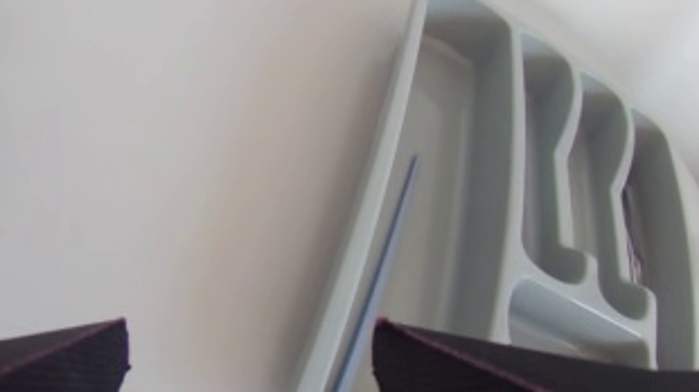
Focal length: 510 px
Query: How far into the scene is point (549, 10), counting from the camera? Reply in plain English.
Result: Point (549, 10) is at a depth of 0.618 m.
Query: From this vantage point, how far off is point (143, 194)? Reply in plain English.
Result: Point (143, 194) has a depth from the camera of 0.247 m.
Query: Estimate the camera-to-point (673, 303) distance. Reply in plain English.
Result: The depth of point (673, 303) is 0.336 m.
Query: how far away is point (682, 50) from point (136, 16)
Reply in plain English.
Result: distance from point (136, 16) to point (682, 50) is roughly 0.700 m
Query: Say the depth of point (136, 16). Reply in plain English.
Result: From where the picture was taken, point (136, 16) is about 0.315 m away.
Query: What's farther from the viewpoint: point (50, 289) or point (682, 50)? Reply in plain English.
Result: Comparing point (50, 289) with point (682, 50), the object at greater depth is point (682, 50).
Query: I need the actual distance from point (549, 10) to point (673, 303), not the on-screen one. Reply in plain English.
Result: In the real scene, point (549, 10) and point (673, 303) are separated by 0.429 m, point to point.
